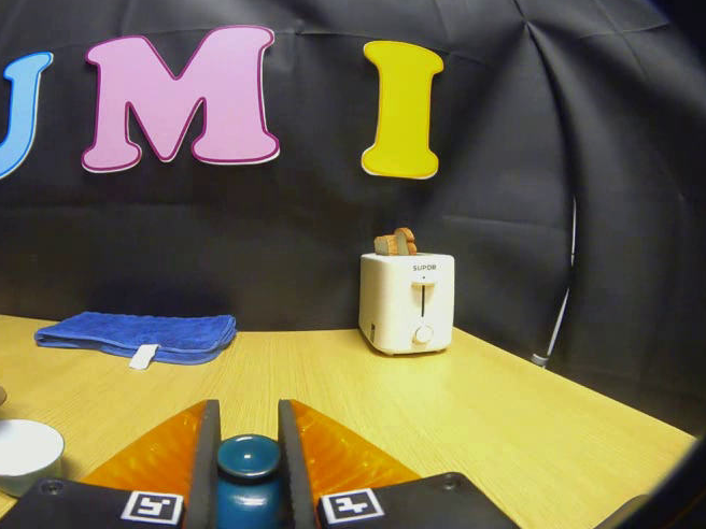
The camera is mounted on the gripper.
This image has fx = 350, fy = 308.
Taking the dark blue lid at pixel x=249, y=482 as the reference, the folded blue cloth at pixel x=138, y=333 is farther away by 0.43 m.
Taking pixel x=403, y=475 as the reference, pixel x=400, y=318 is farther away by 0.44 m.
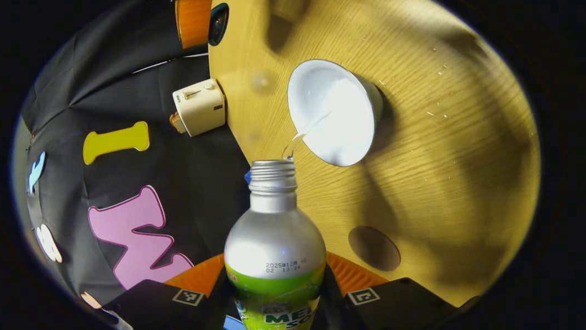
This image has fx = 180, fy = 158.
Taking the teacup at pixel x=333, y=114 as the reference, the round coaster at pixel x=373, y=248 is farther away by 0.08 m.
